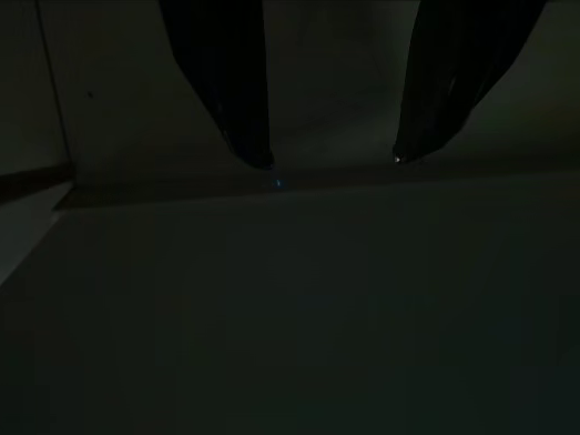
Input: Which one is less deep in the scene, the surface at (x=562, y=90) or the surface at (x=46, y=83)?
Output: The surface at (x=46, y=83).
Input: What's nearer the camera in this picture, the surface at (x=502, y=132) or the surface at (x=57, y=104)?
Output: The surface at (x=57, y=104).
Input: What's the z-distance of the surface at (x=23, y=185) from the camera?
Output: 0.572 m.
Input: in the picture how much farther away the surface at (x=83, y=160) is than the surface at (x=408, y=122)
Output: 0.593 m.
